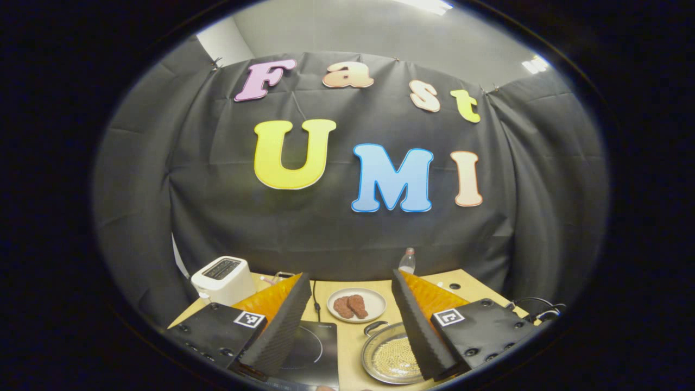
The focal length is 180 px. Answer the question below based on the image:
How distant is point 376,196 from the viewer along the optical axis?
666mm

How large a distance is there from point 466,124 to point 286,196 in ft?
3.128

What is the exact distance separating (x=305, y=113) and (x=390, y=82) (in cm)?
43.5

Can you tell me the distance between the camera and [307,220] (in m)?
0.664

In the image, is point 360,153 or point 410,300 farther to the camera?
point 360,153

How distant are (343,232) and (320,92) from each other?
682mm

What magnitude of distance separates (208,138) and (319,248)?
80.5cm

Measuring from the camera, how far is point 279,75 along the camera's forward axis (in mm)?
596

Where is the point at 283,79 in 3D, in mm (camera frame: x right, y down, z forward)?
(-300, -630, 601)

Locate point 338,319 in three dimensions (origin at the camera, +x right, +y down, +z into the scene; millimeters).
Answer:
(-25, 448, 427)

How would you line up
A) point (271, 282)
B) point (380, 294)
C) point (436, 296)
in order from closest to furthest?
point (436, 296) < point (271, 282) < point (380, 294)

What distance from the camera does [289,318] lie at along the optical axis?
0.075 metres

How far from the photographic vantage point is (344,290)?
57.4 cm

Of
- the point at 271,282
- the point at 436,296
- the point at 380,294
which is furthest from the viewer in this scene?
the point at 380,294

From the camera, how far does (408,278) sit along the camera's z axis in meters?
0.120

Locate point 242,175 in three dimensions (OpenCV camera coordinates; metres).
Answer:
(-0.434, -0.102, 0.631)

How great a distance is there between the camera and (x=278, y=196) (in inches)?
25.55

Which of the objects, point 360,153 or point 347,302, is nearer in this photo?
point 347,302

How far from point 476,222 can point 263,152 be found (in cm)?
106.8

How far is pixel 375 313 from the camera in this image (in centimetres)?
44.5

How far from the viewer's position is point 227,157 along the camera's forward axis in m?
0.618

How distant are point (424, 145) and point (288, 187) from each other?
0.597 meters

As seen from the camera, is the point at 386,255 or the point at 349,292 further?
the point at 386,255
